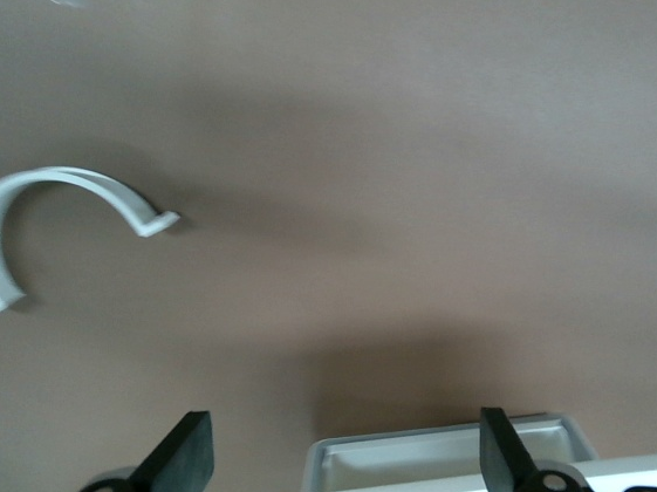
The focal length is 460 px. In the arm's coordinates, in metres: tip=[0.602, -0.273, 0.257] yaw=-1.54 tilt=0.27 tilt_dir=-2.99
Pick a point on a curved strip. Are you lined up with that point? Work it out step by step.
Curved strip: at (132, 206)
Going straight down, the gripper lands at: (354, 213)
Error right in the image: about -0.190 m
Error up in the image: about 0.016 m
Image right, in the arm's axes = (cos(yaw), sin(yaw)) = (cos(-1.54), sin(-1.54)) = (0.031, -1.000)
Image up, in the arm's axes = (-sin(yaw), cos(yaw)) = (1.000, 0.031)
Move = error right * image right + error up * image up = -0.190 * (0.031, -1.000) + 0.016 * (1.000, 0.031) = (0.010, 0.190) m
New position = tip + move = (0.602, -0.273) + (0.010, 0.190) = (0.612, -0.083) m
Length of the move = sqrt(0.010^2 + 0.190^2) = 0.190 m
Lined up (within 0.02 m)? 0.190 >= 0.02, so no
